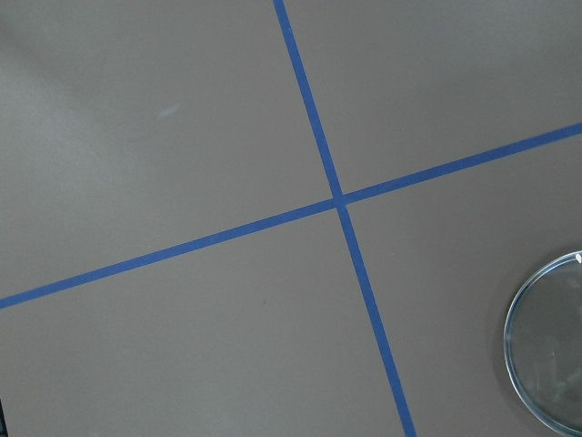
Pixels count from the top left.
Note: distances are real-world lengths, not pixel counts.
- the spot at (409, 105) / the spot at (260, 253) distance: 0.209m
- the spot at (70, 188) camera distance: 0.450m
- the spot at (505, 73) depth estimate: 0.409m
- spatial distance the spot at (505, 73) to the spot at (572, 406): 0.317m
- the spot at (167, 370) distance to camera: 0.426m
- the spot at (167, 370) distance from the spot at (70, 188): 0.217m
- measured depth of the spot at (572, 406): 0.381m
